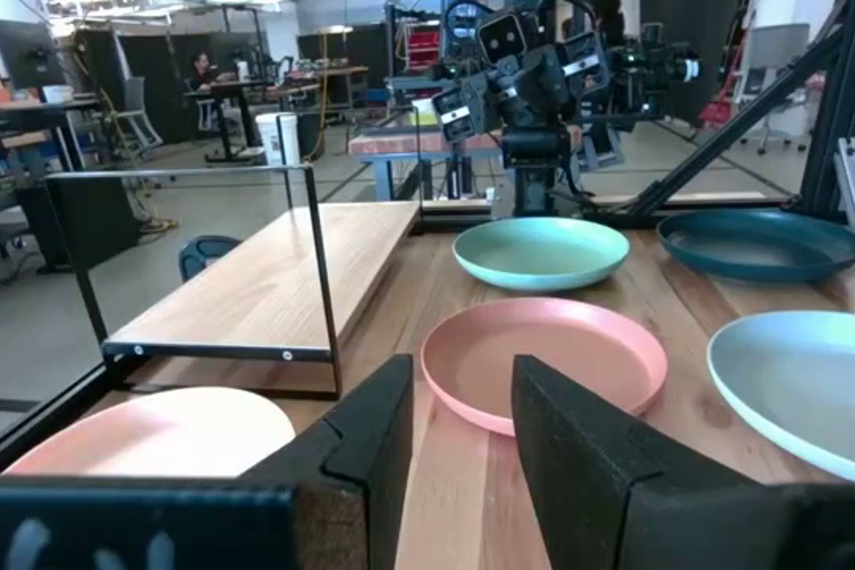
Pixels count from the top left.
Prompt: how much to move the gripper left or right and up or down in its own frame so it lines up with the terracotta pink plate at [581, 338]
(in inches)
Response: right by 5.2in; down by 5.6in

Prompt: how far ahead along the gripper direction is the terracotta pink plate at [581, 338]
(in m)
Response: 0.320m

